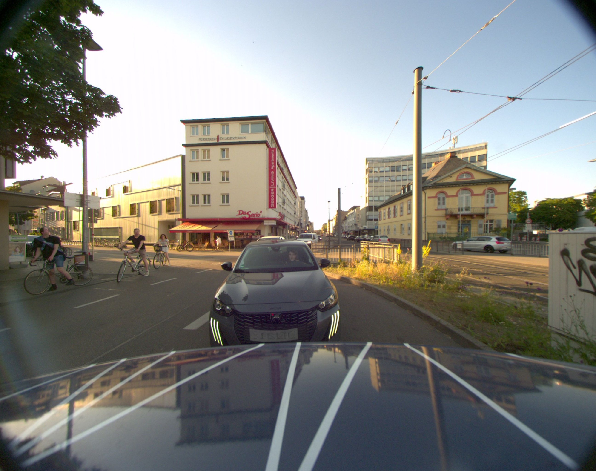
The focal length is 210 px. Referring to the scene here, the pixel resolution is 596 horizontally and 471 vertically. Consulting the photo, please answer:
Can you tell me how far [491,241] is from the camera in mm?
17324

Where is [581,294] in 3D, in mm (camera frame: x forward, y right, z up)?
(1991, 2686, -543)

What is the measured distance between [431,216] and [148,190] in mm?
41806

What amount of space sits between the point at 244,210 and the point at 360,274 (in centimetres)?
2127

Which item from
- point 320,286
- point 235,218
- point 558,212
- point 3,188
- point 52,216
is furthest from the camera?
point 558,212

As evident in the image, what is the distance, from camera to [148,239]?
3039 cm

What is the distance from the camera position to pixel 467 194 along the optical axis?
30152 millimetres

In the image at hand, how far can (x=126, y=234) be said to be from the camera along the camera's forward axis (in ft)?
109

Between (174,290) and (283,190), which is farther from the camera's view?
(283,190)

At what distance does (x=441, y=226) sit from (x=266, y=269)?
34.6 meters

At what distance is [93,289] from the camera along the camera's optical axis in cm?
694

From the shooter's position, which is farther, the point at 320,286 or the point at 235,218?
the point at 235,218

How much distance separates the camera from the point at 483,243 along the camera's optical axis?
17.6m

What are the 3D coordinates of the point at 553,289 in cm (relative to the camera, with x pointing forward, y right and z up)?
(219, 266, -54)

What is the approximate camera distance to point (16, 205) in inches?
384

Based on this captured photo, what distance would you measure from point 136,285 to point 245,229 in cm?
1544

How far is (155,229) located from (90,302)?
28.1 meters

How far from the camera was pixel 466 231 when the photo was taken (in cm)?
2782

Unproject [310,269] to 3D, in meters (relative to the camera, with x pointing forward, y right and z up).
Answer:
(3.69, 0.21, -0.56)

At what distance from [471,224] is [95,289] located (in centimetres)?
3903

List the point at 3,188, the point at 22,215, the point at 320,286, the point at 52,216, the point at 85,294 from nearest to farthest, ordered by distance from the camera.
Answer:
1. the point at 320,286
2. the point at 85,294
3. the point at 3,188
4. the point at 22,215
5. the point at 52,216

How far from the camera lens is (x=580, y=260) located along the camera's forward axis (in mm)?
1995

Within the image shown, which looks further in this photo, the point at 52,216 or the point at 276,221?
the point at 52,216
